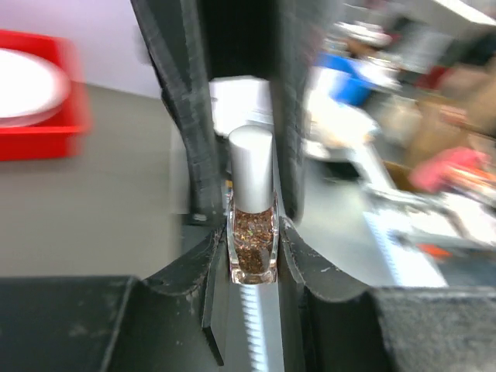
Question: Provide the 3D position vector of the small nail polish bottle in the camera's frame, axes x right, y down, z forward, in centimetres.
Answer: (0.0, 2.5, 11.9)

